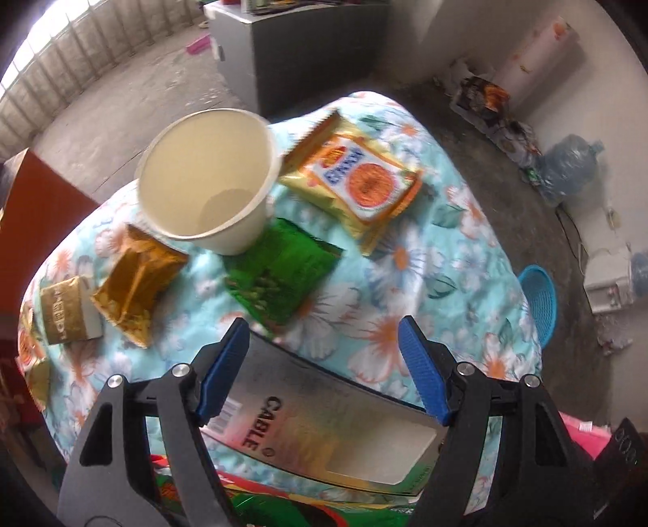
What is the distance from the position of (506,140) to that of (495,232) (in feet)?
1.662

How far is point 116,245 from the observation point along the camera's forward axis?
160 mm

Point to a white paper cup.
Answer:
(207, 178)

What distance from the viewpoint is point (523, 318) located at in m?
0.202

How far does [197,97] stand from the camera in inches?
30.86

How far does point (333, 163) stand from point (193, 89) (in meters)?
1.070

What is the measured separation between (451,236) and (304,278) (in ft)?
0.438

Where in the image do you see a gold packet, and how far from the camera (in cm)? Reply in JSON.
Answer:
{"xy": [137, 284], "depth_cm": 14.3}

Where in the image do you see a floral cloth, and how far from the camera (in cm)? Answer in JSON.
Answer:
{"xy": [405, 259], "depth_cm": 19.0}

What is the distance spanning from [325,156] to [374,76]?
107.6cm

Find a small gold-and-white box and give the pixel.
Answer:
(71, 312)

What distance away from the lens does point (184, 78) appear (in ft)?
2.656

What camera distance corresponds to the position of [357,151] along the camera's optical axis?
0.200 metres

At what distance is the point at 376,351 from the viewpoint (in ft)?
0.578

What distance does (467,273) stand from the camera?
0.195 metres

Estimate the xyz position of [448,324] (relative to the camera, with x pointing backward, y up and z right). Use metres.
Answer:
(-0.183, -0.055, 0.102)

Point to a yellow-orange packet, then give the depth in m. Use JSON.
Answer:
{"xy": [356, 178], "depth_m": 0.192}

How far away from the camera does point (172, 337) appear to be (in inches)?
6.17

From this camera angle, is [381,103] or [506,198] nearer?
[381,103]

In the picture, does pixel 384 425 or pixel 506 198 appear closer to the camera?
pixel 384 425

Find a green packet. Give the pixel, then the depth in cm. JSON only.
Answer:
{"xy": [280, 271], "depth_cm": 17.2}

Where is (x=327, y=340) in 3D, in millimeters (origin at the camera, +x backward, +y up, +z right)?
(-175, -60, 1)

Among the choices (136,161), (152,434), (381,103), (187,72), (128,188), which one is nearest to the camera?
(152,434)
